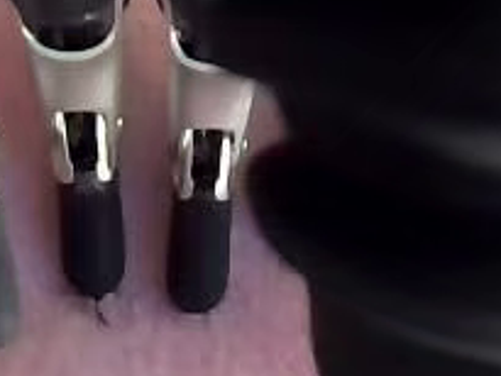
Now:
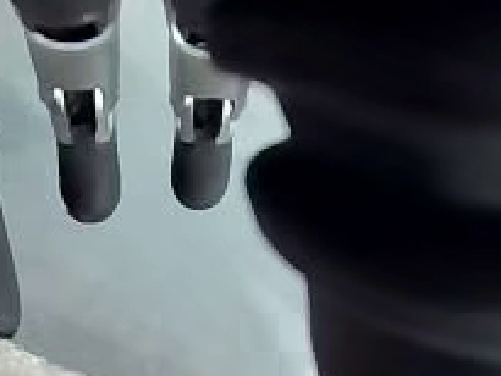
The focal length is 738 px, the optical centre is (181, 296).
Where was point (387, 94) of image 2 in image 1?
on the gripper
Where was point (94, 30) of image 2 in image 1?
on the gripper
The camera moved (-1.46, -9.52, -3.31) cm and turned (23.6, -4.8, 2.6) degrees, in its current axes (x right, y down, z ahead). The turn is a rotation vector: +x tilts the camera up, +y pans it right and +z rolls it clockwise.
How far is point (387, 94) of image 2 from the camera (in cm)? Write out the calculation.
Same point in image 1: it moves with the camera, so can't triangulate
Depth ≈ 4.8 cm
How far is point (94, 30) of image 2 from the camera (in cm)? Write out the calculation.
Same point in image 1: it moves with the camera, so can't triangulate
Depth ≈ 13.7 cm
